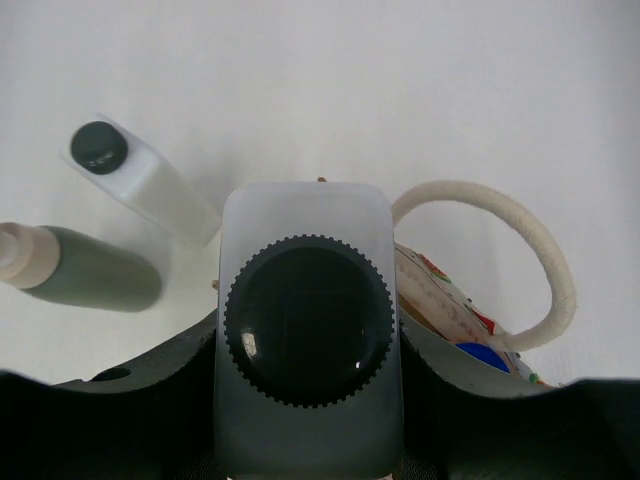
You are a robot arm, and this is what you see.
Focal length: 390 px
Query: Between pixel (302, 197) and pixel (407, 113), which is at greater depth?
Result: pixel (407, 113)
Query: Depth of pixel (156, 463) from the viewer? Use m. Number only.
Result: 0.063
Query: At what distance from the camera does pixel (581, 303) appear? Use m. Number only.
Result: 0.398
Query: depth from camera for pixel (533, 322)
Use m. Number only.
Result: 0.396
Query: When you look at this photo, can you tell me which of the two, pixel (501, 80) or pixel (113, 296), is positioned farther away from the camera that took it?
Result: pixel (501, 80)
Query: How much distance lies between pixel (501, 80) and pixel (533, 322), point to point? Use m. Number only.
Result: 0.283
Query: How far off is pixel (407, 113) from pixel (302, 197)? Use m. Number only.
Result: 0.398
